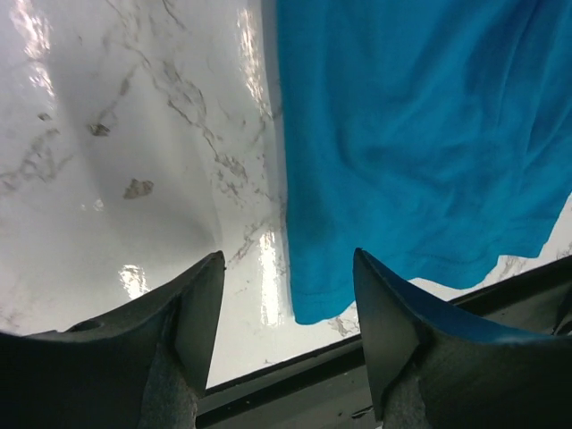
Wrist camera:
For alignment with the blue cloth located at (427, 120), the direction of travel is right.
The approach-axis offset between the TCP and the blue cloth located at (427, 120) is 5 centimeters.
